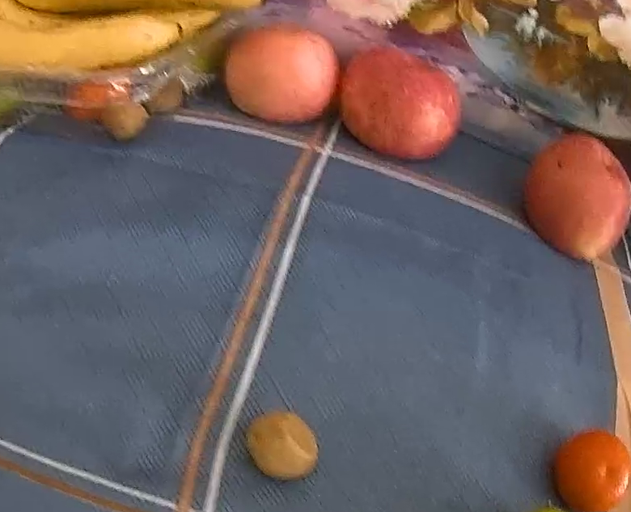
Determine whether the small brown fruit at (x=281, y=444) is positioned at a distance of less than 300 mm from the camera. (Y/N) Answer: Y.
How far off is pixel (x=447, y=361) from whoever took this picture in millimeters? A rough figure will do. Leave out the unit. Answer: 229
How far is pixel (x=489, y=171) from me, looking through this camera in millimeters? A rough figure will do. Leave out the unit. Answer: 348
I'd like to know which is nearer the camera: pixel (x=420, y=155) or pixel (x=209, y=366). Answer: pixel (x=209, y=366)
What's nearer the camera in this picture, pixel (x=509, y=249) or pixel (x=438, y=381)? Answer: pixel (x=438, y=381)
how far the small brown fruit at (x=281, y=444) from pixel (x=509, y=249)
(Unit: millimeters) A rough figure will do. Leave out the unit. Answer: 194
